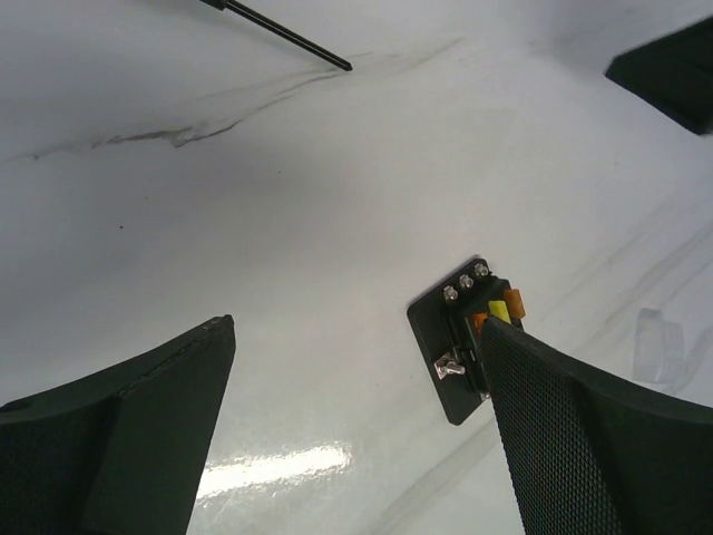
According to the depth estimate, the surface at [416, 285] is 26 cm from the camera.
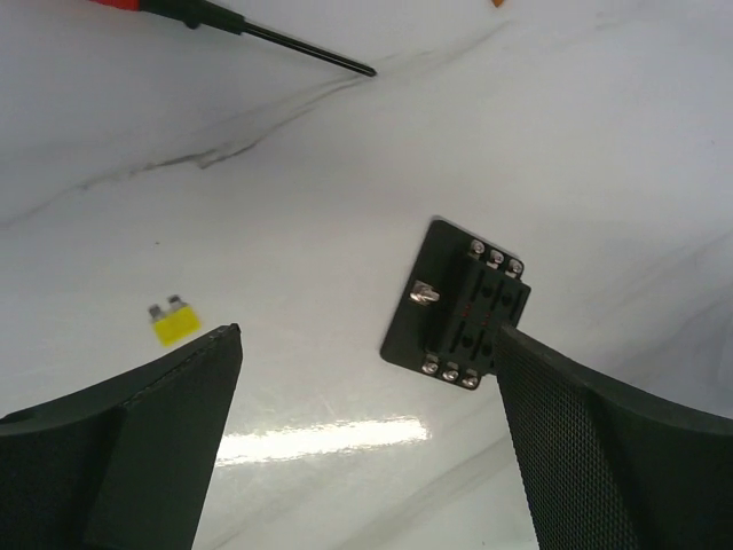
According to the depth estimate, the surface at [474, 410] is 28 cm from the camera.
